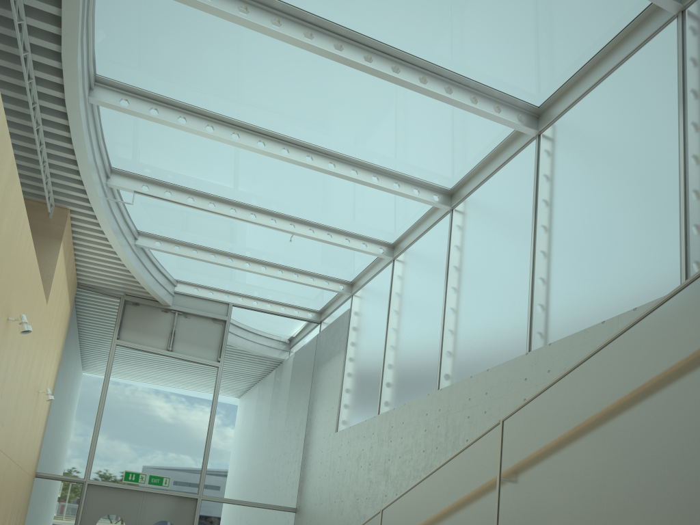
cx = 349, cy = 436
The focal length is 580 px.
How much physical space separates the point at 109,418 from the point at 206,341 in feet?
7.81

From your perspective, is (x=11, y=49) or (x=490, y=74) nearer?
(x=11, y=49)

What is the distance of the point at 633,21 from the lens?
5.10 meters

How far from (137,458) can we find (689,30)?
379 inches

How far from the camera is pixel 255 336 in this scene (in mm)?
11883

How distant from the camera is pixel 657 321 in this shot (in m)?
2.49

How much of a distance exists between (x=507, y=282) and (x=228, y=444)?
6.71 m

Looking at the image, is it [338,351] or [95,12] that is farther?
[338,351]

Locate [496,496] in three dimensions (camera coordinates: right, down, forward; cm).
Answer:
(83, 34, 328)

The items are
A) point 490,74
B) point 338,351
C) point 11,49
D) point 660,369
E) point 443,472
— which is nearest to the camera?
point 660,369

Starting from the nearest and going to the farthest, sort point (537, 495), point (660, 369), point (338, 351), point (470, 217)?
point (660, 369) < point (537, 495) < point (470, 217) < point (338, 351)

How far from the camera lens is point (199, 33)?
5493mm

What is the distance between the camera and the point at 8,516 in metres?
7.83

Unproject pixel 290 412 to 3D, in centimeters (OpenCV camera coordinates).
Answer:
(-123, -49, 1193)

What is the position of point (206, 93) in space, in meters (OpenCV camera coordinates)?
(-1.56, -3.71, 6.28)

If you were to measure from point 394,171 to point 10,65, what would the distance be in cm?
425

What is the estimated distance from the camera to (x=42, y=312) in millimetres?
7331

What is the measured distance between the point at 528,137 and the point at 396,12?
81.5 inches

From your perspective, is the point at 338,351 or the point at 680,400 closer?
the point at 680,400

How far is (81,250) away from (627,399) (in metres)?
9.15

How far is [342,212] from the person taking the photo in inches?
335

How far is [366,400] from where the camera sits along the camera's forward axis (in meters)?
9.42

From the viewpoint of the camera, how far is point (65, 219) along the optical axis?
7909mm
